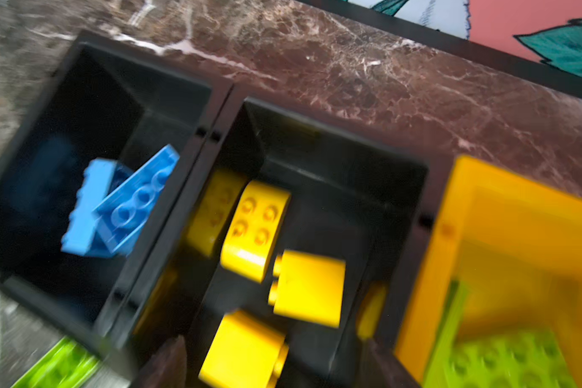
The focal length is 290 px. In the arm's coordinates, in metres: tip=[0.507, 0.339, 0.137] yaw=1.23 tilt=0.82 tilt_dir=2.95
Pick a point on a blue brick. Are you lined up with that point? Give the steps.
Blue brick: at (106, 174)
Where the gripper would land if lowered straight down: (292, 325)
Error right in the picture ≈ -0.132 m
Error up in the picture ≈ 0.097 m
Picture right, in the arm's axes = (cos(yaw), sin(yaw)) = (cos(1.23), sin(1.23)) = (0.334, 0.942)
Picture up, in the arm's axes = (-sin(yaw), cos(yaw)) = (-0.942, 0.334)
Move = error right × picture right + error up × picture up = -0.132 × (0.334, 0.942) + 0.097 × (-0.942, 0.334) = (-0.135, -0.092) m
Target = tip + move = (0.507, 0.339) + (-0.135, -0.092) = (0.372, 0.247) m
Distance to move = √((-0.135)² + (-0.092)²) = 0.163 m
Lined up (within 0.02 m)? 0.163 ≥ 0.02, so no
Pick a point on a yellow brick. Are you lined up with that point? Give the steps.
Yellow brick: at (250, 240)
Where the gripper would land if lowered straight down: (292, 325)
Error right in the picture ≈ -0.025 m
Error up in the picture ≈ 0.050 m
Picture right, in the arm's axes = (cos(yaw), sin(yaw)) = (cos(1.23), sin(1.23)) = (0.334, 0.942)
Picture up, in the arm's axes = (-sin(yaw), cos(yaw)) = (-0.942, 0.334)
Move = error right × picture right + error up × picture up = -0.025 × (0.334, 0.942) + 0.050 × (-0.942, 0.334) = (-0.055, -0.007) m
Target = tip + move = (0.507, 0.339) + (-0.055, -0.007) = (0.452, 0.332) m
Distance to move = √((-0.055)² + (-0.007)²) = 0.055 m
Lined up (within 0.02 m)? 0.055 ≥ 0.02, so no
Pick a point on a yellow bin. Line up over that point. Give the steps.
Yellow bin: at (563, 265)
Where the gripper would land if lowered straight down: (292, 325)
Error right in the picture ≈ 0.157 m
Error up in the picture ≈ 0.032 m
Picture right, in the arm's axes = (cos(yaw), sin(yaw)) = (cos(1.23), sin(1.23)) = (0.334, 0.942)
Picture up, in the arm's axes = (-sin(yaw), cos(yaw)) = (-0.942, 0.334)
Move = error right × picture right + error up × picture up = 0.157 × (0.334, 0.942) + 0.032 × (-0.942, 0.334) = (0.022, 0.159) m
Target = tip + move = (0.507, 0.339) + (0.022, 0.159) = (0.529, 0.498) m
Distance to move = √(0.022² + 0.159²) = 0.161 m
Lined up to begin with (within 0.02 m)? 0.161 ≥ 0.02, so no
